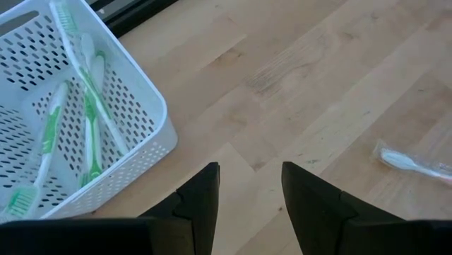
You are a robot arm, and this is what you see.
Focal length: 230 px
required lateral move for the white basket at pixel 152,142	Left
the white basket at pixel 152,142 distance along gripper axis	7 centimetres
